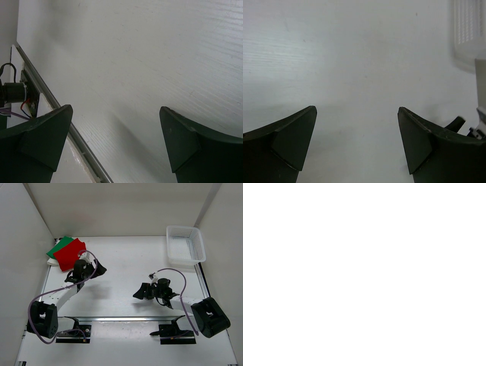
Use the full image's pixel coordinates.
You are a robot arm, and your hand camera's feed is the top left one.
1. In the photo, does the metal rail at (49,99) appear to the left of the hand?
Yes
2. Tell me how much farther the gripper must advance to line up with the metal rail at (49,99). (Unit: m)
~0.144 m
